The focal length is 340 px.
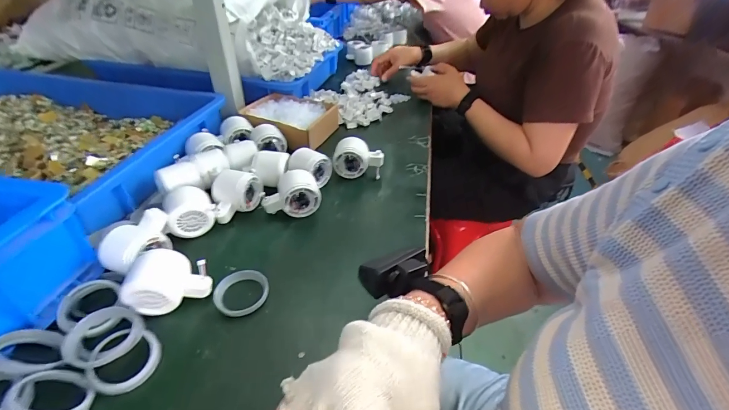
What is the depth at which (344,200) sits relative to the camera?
552 mm

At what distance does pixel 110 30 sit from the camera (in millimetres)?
793

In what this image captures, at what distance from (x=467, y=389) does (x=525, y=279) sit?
0.214 m

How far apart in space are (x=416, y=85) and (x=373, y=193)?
0.451 metres

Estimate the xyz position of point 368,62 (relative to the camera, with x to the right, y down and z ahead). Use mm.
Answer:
(14, -541, 1282)

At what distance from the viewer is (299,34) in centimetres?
87.9

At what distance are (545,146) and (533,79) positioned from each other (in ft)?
0.495

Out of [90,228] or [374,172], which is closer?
[90,228]

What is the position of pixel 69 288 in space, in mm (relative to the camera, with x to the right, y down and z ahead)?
(-332, 94, 381)

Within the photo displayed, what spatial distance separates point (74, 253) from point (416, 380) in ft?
1.350

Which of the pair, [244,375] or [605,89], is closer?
[244,375]

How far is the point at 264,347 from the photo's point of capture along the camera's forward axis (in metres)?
0.359

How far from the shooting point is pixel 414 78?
3.034 feet

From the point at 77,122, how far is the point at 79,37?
312 mm

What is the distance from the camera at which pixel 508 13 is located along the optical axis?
0.864m

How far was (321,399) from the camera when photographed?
0.221 metres

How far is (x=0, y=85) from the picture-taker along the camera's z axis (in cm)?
79.7

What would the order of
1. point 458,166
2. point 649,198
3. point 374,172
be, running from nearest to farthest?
1. point 649,198
2. point 374,172
3. point 458,166

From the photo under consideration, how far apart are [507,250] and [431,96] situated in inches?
24.98

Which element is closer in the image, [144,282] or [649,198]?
[649,198]

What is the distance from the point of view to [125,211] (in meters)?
0.497

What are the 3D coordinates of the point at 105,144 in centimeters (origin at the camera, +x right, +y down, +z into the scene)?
(-47.9, -11.2, 62.6)

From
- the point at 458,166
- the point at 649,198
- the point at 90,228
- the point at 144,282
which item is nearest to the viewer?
the point at 649,198
